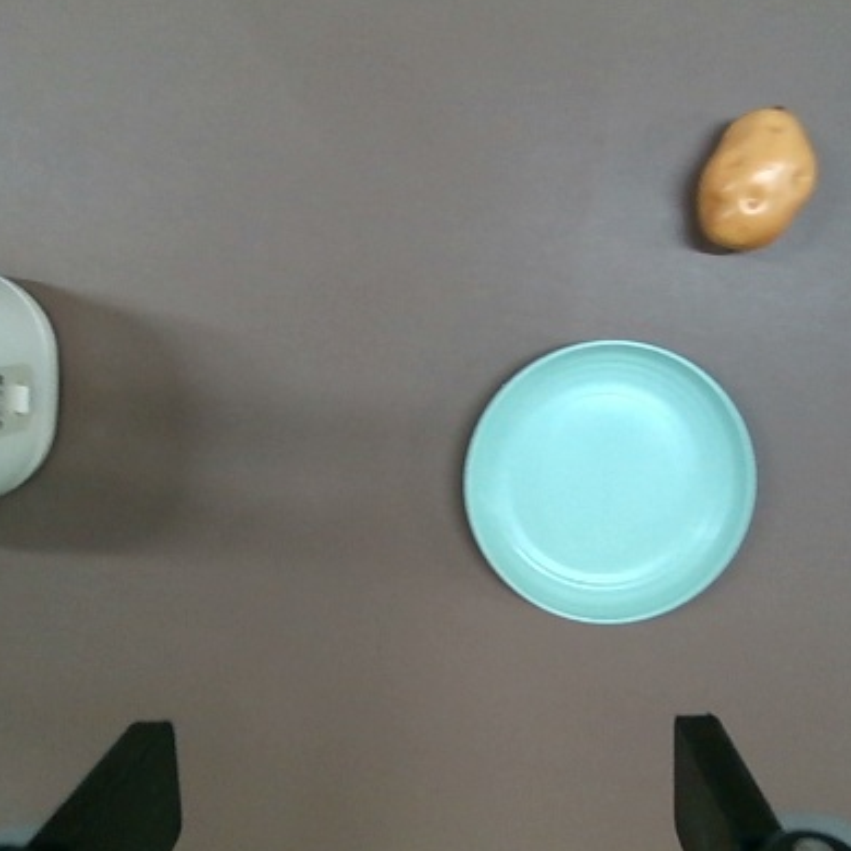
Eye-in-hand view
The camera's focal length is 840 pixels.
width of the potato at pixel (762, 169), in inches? It measures about 2.5 inches.
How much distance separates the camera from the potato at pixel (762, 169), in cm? Somewhere near 52.3 centimeters.
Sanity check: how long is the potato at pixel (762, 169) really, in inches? It's about 3.6 inches long.
